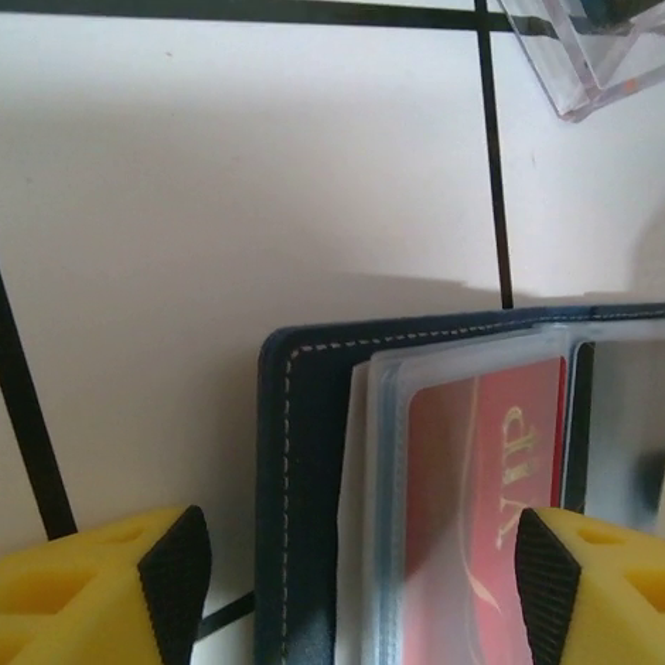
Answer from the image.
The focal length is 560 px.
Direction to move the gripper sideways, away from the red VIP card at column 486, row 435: left.
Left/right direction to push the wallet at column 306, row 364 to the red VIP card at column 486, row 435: right.
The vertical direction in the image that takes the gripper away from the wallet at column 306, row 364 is down.
